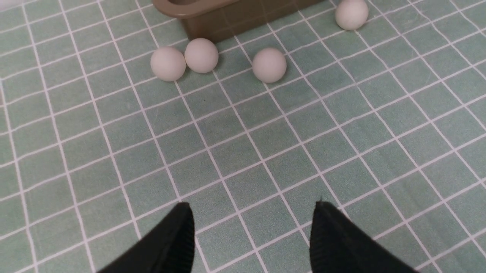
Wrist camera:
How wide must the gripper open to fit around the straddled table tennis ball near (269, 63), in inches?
1.5
